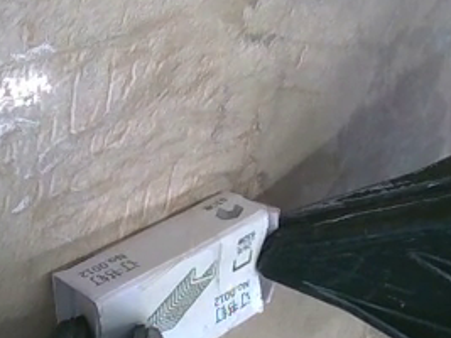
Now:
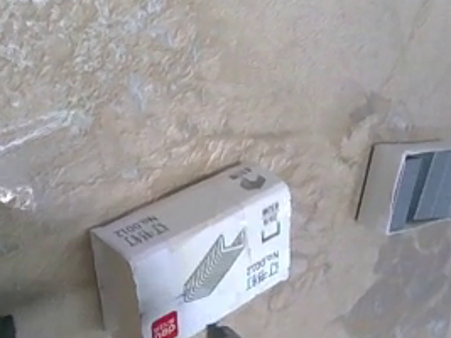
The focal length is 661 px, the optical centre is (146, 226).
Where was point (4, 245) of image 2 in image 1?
out of view
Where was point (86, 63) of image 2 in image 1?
out of view
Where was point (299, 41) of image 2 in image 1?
out of view
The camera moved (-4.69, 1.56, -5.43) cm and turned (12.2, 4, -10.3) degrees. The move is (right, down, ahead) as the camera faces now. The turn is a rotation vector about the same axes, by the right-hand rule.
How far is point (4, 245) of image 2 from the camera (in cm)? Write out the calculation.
Same point in image 1: out of view, so can't triangulate
Estimated depth ≈ 14.4 cm
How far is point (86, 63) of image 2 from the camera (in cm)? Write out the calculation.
Same point in image 1: out of view, so can't triangulate
Estimated depth ≈ 14.3 cm
